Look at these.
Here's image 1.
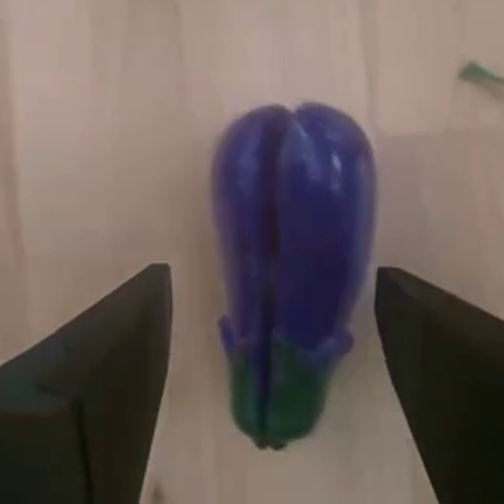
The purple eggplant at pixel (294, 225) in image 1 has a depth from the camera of 10 centimetres.
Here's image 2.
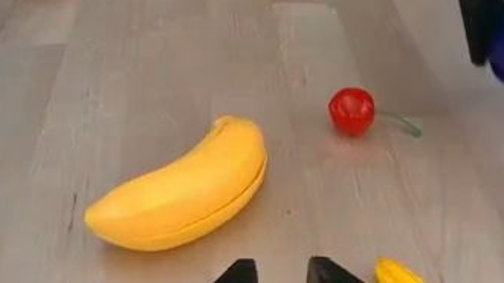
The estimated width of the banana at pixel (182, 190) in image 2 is 3 centimetres.
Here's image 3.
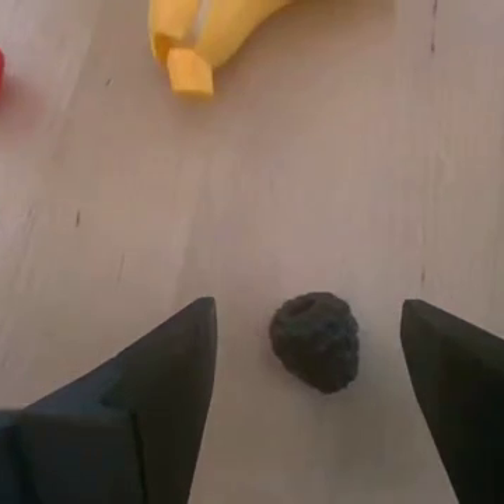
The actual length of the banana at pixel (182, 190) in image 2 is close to 8 centimetres.
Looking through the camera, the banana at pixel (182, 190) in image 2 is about 20 centimetres away.
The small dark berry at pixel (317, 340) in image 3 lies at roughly 12 centimetres from the camera.
